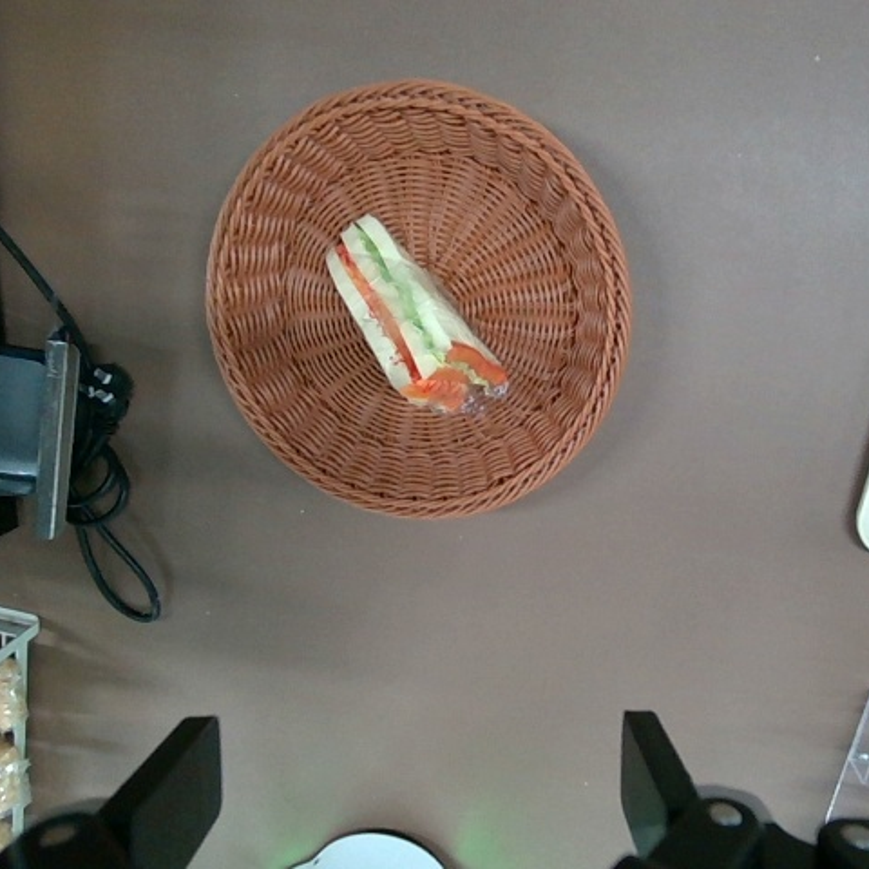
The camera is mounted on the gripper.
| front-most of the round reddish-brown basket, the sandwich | sandwich |
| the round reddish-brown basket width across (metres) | 0.29 |
